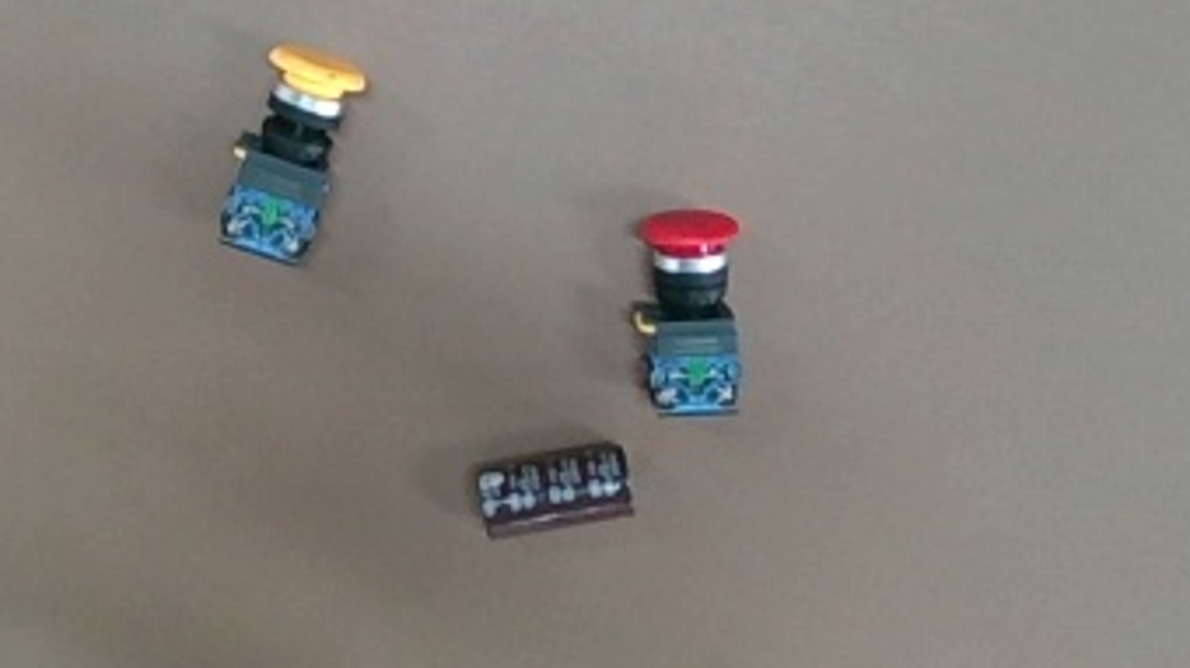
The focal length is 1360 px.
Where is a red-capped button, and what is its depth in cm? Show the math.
Position in the image: (687, 236)
Endpoints: (642, 234), (736, 234)
Size in the image = 736 - 642 = 94 px
Actual size: about 3.6 cm
Depth = focal length * actual size / size in the image = 1360 * 3.6 / 94 = 52.1 cm
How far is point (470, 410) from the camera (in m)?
0.568
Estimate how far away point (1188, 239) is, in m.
0.545
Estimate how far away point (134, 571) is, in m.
0.586
